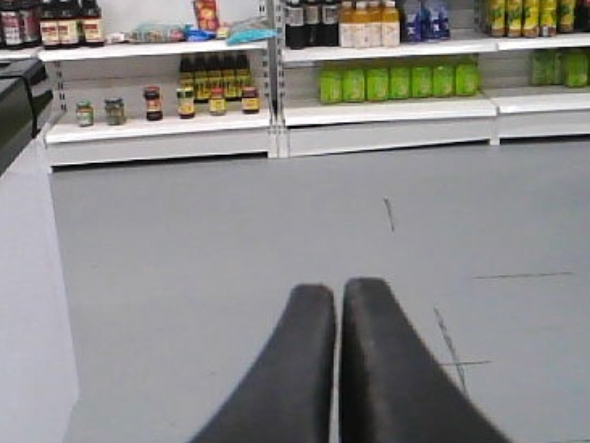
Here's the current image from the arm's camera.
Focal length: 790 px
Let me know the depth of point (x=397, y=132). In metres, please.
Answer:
3.23
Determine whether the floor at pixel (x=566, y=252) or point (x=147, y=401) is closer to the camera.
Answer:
point (x=147, y=401)
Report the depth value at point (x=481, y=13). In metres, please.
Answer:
3.37
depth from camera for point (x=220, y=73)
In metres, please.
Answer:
3.34
